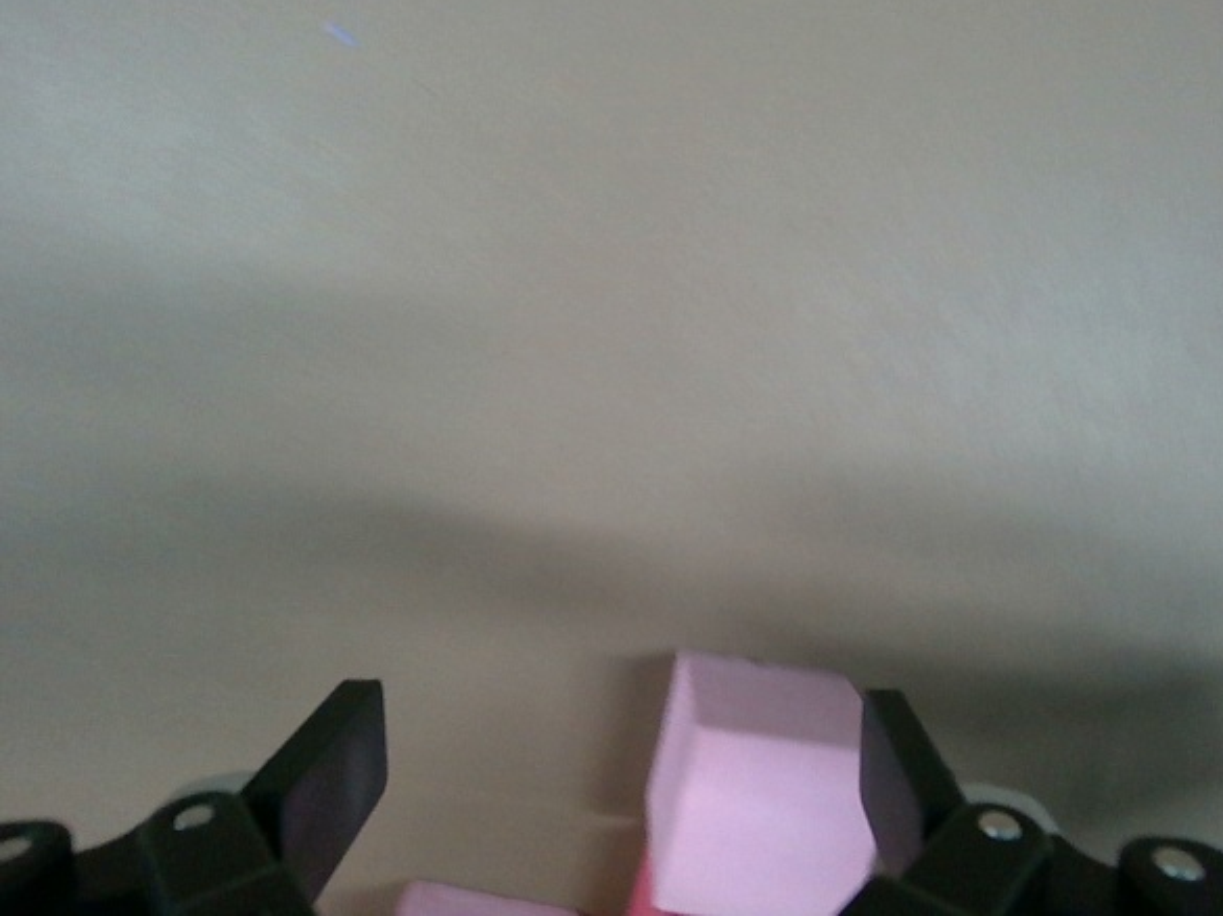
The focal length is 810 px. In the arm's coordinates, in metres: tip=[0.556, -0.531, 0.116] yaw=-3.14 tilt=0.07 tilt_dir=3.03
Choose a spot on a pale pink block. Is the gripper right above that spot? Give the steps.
Pale pink block: at (757, 789)
Going straight down, the gripper lands at: (621, 569)
Offset right in the image: about 0.037 m
Offset up in the image: about -0.049 m
Image right, in the arm's axes = (cos(yaw), sin(yaw)) = (cos(-3.14), sin(-3.14)) = (-1.000, -0.002)
Image up, in the arm's axes = (-sin(yaw), cos(yaw)) = (0.002, -1.000)
Move = offset right * image right + offset up * image up = 0.037 * (-1.000, -0.002) + (-0.049) * (0.002, -1.000) = (-0.037, 0.049) m
New position = tip + move = (0.556, -0.531) + (-0.037, 0.049) = (0.519, -0.482) m
Length of the move = sqrt((-0.037)^2 + 0.049^2) = 0.061 m
Lined up (within 0.02 m)? 0.061 >= 0.02, so no
